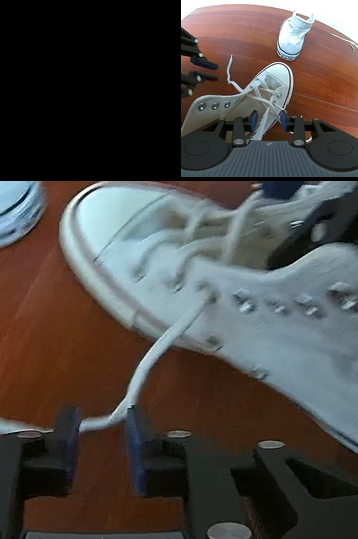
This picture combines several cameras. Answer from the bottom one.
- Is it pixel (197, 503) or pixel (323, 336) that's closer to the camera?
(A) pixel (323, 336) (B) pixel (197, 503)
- B
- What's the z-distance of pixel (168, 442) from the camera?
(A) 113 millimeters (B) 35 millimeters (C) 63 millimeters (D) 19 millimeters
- A
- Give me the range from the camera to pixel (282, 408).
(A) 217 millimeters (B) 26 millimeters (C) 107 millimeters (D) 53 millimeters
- A
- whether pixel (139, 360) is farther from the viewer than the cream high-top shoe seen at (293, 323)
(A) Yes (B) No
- A
